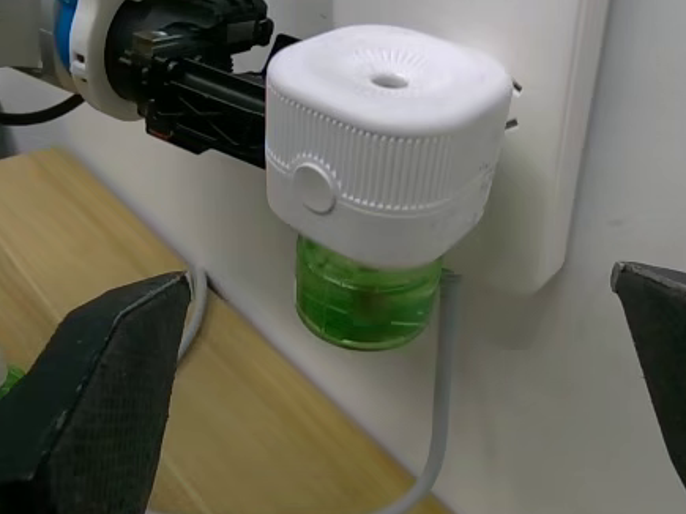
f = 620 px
(1) Pick the nearer of the spot at x=592, y=246 and the spot at x=437, y=245. Use a full sentence.
Solution: In the comparison between the spot at x=592, y=246 and the spot at x=437, y=245, the closer to the camera is the spot at x=437, y=245.
(2) Estimate depth: the spot at x=246, y=108. Give it in centimeters. Use a full sentence.
Solution: The camera's distance to the spot at x=246, y=108 comes out to 19.8 cm.
(3) How far is the spot at x=592, y=246 from the spot at x=278, y=55? Give it in centimeters. Use a full sentence.
Solution: The vector from the spot at x=592, y=246 to the spot at x=278, y=55 has a length of 12.2 cm.
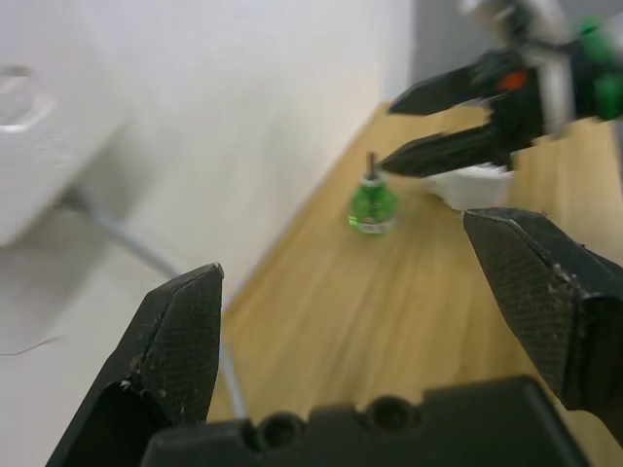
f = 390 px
(4) Pick the nearer of the spot at x=67, y=283 and the spot at x=421, y=376. Use a full sentence.
Solution: In the comparison between the spot at x=67, y=283 and the spot at x=421, y=376, the closer to the camera is the spot at x=67, y=283.
(5) Estimate depth: the spot at x=331, y=325. Give it in centimeters. Use a full sentence.
Solution: The camera's distance to the spot at x=331, y=325 comes out to 28.7 cm.
(6) How far is the spot at x=421, y=376 from the spot at x=307, y=241? Give it in centimeters. Use a full sentence.
Solution: The vector from the spot at x=421, y=376 to the spot at x=307, y=241 has a length of 15.1 cm.
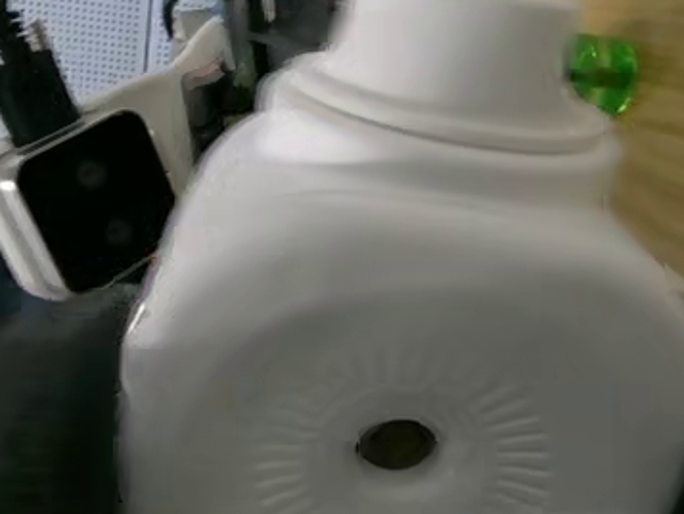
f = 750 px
(7) Estimate depth: the spot at x=125, y=415. Give it in centimeters. Use a full sentence.
Solution: The camera's distance to the spot at x=125, y=415 comes out to 7.4 cm.
(8) How far is the spot at x=615, y=374 from the spot at x=504, y=119? Give it in centimeters. Use a full sentence.
Solution: The vector from the spot at x=615, y=374 to the spot at x=504, y=119 has a length of 2.6 cm.
